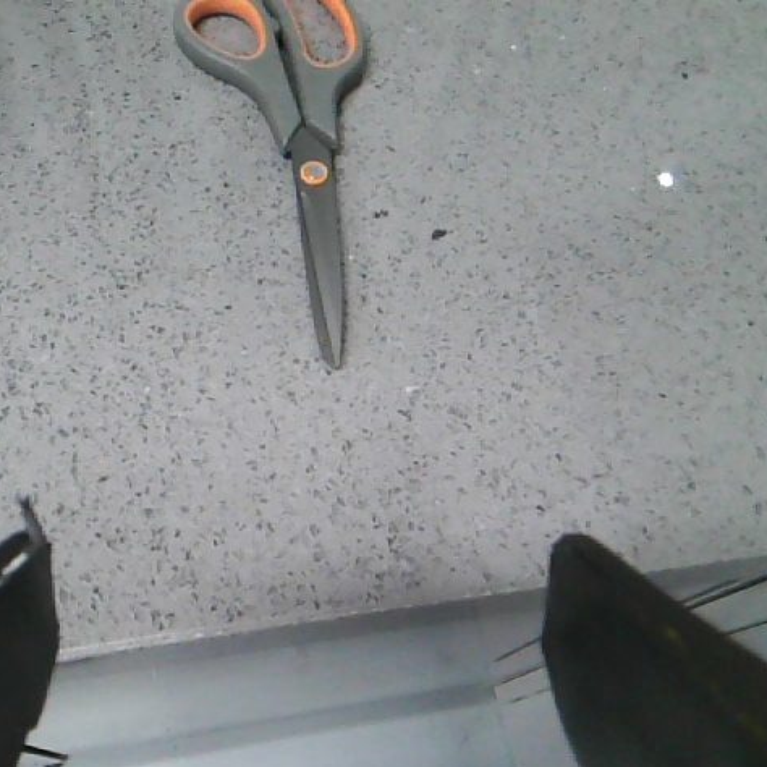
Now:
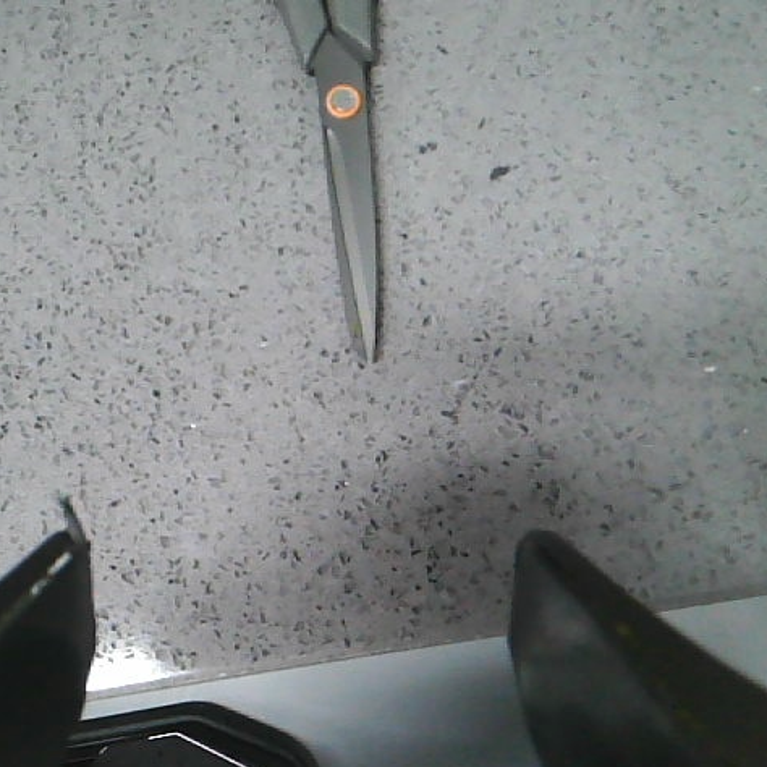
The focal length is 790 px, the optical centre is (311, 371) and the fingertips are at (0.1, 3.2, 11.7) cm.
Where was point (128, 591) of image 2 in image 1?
[112, 556]
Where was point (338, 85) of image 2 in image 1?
[310, 160]
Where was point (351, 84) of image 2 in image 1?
[321, 161]
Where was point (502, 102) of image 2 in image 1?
[438, 186]
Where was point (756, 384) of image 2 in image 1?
[655, 398]
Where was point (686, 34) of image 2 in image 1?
[576, 150]
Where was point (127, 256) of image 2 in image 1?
[127, 279]
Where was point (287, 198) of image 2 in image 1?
[266, 243]
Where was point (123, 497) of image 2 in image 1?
[112, 474]
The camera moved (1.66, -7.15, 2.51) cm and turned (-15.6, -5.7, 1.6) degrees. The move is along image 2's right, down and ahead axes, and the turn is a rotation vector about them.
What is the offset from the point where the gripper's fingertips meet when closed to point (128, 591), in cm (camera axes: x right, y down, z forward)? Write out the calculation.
Match in image 1: (112, 556)
Lens distortion: small
With the camera's turn undone = (112, 556) rotated by (15.6, 5.7, -1.6) degrees = (200, 340)
Disparity in y = 340 - 591 = -251 px
Pixels from centre = 340 - 371 = -31 px
Depth = (focal length * move down - pixels from centre * move ahead) / disparity = (790 * (-7.15) - (-31) * 2.51) / (-251) = (-5648.5 - (-77.81)) / (-251) = -5570.69 / (-251) = 22.2 cm
Right of the camera = (x - centre x) * depth / focal length = (128 - 311) * 22.2 / 790 = -5.1 cm
Down from the camera = (y - centre y) * depth / focal length = (591 - 371) * 22.2 / 790 = 6.2 cm
Offset = (right, down, depth) - fingertips = (-5.1, 6.2, 22.2) - (0.1, 3.2, 11.7) = (-5.2, 3.0, 10.5) cm
If I closed now, would that point be between the fingertips? no
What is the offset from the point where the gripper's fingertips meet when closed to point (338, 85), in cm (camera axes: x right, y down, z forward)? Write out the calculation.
Match in image 1: (310, 160)
Lens distortion: small
With the camera's turn undone = (310, 160) rotated by (15.6, 5.7, -1.6) degrees = (384, -98)
Disparity in y = -98 - 85 = -183 px
Pixels from centre = -98 - 371 = -469 px
Depth = (focal length * move down - pixels from centre * move ahead) / disparity = (790 * (-7.15) - (-469) * 2.51) / (-183) = (-5648.5 - (-1177.19)) / (-183) = -4471.31 / (-183) = 24.4 cm
Right of the camera = (x - centre x) * depth / focal length = (338 - 311) * 24.4 / 790 = 0.8 cm
Down from the camera = (y - centre y) * depth / focal length = (85 - 371) * 24.4 / 790 = -8.8 cm
Offset = (right, down, depth) - fingertips = (0.8, -8.8, 24.4) - (0.1, 3.2, 11.7) = (0.7, -12.0, 12.7) cm
If I closed now, would that point be between the fingertips? no
